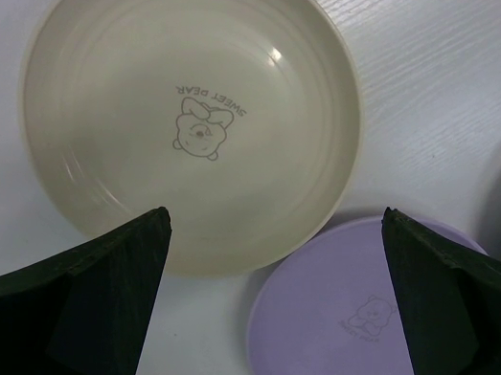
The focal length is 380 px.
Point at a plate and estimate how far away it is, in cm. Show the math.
Location: (191, 87)
Opposite edges: (35, 37), (350, 174)
Size in pixels = √((350 - 35)² + (174 - 37)²) = 344 px
Actual size ≈ 19.4 cm
Depth = focal length · actual size / size in pixels = 380 · 19.4 / 344 = 21.4 cm
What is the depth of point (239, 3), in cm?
22.1
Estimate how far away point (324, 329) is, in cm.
30.1
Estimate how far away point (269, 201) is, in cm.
26.2
